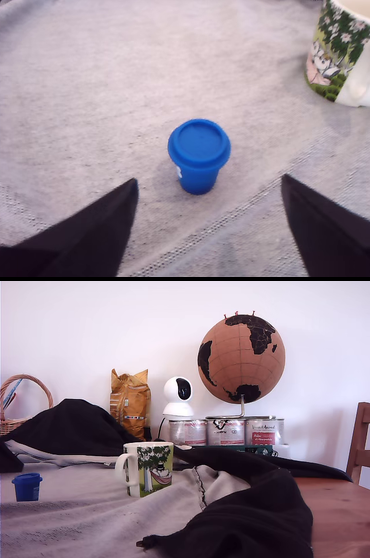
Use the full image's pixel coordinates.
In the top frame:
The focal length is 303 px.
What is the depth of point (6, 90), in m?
0.25
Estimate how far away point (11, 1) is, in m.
0.32
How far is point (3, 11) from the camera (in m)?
0.31
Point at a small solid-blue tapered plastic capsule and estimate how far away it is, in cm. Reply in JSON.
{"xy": [199, 156], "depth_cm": 16.5}
